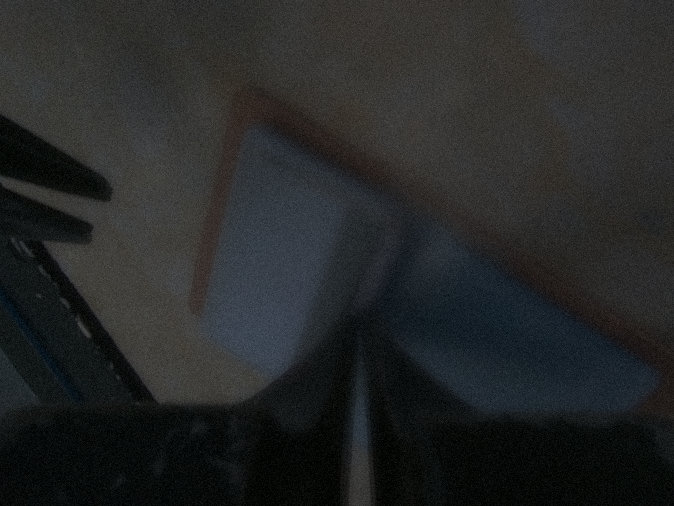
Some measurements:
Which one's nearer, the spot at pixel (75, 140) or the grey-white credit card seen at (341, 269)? grey-white credit card seen at (341, 269)
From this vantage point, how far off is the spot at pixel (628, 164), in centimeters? 10.2
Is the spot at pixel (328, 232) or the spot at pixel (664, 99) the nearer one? spot at pixel (664, 99)
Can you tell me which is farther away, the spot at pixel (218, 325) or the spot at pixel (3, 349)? spot at pixel (3, 349)
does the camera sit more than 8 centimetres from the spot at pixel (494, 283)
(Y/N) Y.
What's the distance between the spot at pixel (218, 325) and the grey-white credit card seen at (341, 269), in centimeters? 6.8
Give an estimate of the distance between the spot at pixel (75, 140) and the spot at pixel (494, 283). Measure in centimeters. 19.4
